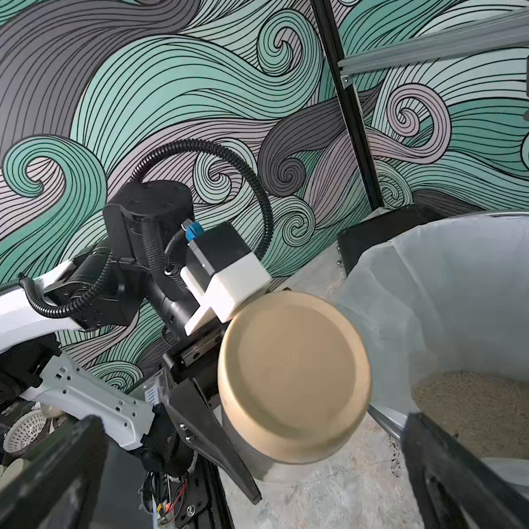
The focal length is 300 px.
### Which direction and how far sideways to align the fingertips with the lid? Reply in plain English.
Something like 22 mm right.

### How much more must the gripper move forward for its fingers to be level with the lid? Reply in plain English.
Approx. 43 mm.

